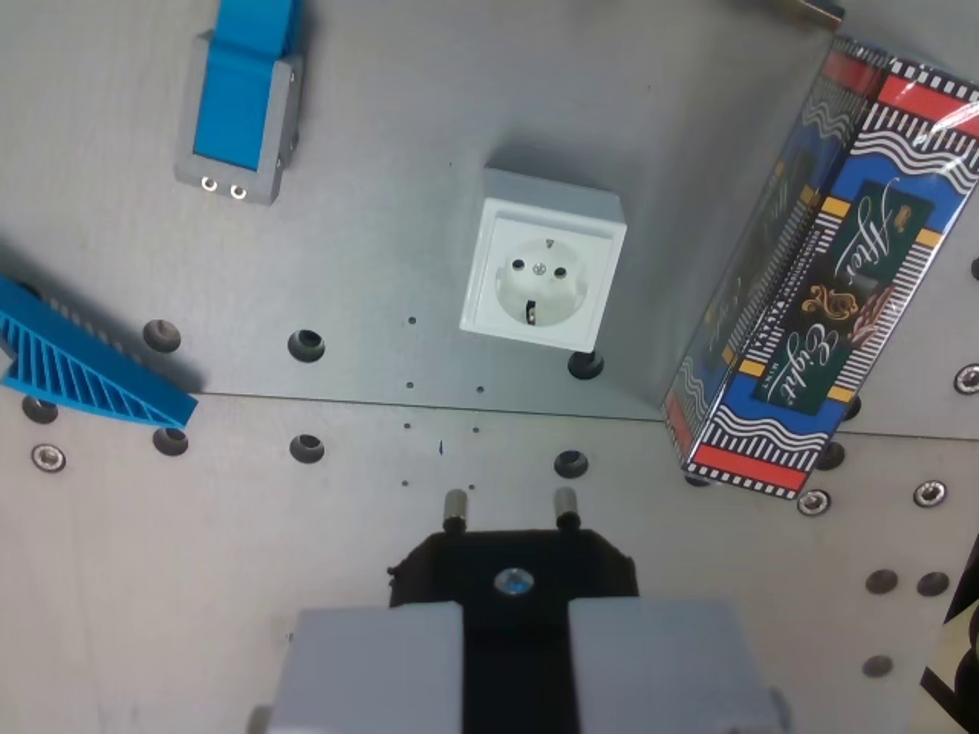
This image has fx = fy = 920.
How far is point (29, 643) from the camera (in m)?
0.53
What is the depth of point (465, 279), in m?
0.44
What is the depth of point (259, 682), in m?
0.55
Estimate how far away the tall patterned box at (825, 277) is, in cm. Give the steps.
True span ≈ 19.0 cm
Edges: (728, 483), (927, 65)
Apparent span = √((927 − 728)² + (483 − 65)²) = 463 px
Distance from the camera = focal length × true span / apparent span = 920 × 19.0 / 463 = 37.8 cm
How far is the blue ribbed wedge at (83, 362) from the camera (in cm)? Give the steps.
True span ≈ 3.6 cm
Edges: (57, 403), (100, 338)
Apparent span = √((100 − 57)² + (403 − 338)²) = 78 px
Distance from the camera = focal length × true span / apparent span = 920 × 3.6 / 78 = 42.5 cm
